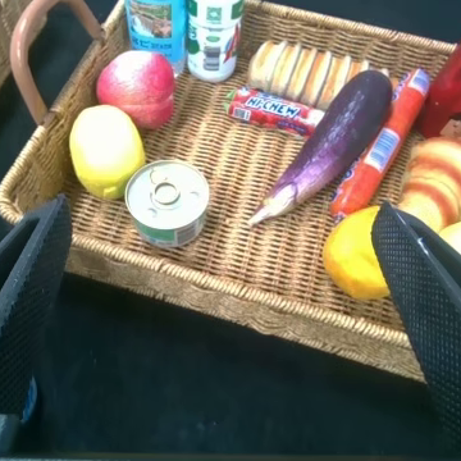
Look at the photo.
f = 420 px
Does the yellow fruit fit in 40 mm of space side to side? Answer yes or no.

No

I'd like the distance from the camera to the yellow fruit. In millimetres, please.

334 mm

